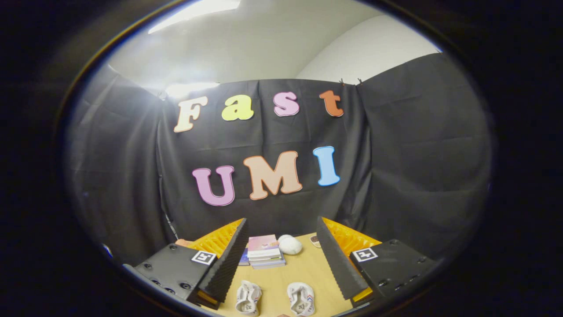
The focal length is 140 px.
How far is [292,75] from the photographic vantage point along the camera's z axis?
2.587 metres

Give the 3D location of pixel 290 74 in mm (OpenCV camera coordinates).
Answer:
(111, -2212, 2531)

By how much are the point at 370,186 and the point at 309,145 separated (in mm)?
649

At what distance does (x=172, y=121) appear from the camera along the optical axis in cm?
88.2

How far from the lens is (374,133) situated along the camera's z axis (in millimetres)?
1019

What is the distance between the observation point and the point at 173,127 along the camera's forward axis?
0.884m

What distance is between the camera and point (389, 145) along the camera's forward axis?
34.67 inches

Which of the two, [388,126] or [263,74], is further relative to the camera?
[263,74]

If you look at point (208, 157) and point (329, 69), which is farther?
point (329, 69)

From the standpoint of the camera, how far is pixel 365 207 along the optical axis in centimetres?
103.2

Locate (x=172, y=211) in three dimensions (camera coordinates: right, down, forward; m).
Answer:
(-0.857, 0.413, 0.791)

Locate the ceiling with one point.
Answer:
(246,49)

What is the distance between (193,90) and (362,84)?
1.592 metres

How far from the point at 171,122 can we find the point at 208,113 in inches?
14.11

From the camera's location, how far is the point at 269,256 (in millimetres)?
550

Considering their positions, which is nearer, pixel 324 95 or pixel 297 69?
pixel 324 95

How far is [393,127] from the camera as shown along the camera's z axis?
0.818 meters

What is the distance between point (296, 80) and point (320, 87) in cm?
24.2

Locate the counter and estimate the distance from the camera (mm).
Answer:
(303, 268), 517 mm
